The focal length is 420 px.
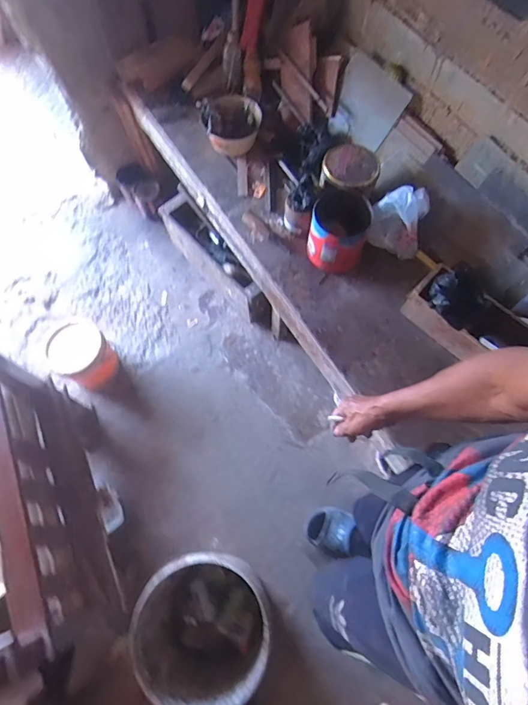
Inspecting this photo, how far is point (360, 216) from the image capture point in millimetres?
1103

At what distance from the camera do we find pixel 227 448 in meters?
1.430

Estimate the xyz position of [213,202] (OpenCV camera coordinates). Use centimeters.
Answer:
(-15.0, -44.7, 124.9)

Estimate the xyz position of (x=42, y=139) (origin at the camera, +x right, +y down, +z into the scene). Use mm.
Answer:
(-1033, -997, 1954)

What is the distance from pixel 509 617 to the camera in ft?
0.835

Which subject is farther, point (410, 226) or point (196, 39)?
point (196, 39)

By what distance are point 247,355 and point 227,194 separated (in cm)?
56.8

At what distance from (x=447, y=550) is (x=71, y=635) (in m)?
0.917

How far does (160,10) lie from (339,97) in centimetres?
62.2

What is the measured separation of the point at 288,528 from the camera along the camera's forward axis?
1344 millimetres

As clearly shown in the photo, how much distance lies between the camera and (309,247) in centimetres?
111.2

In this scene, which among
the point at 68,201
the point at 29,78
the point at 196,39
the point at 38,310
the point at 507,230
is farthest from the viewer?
the point at 29,78

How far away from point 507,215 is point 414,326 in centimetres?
33.6

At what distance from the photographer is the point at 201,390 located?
149.3cm

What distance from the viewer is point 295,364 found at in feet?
5.057

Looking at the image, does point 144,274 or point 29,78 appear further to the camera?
point 29,78

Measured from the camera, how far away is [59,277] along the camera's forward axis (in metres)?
1.680

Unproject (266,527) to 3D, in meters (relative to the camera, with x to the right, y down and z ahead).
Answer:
(0.009, 0.567, 1.356)

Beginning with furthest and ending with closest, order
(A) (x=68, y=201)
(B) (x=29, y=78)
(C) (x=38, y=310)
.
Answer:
(B) (x=29, y=78) > (A) (x=68, y=201) > (C) (x=38, y=310)

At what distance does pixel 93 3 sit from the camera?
1217 mm

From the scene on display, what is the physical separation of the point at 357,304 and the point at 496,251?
377 millimetres

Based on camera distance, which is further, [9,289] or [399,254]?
[9,289]

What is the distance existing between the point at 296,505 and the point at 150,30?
158.2 centimetres
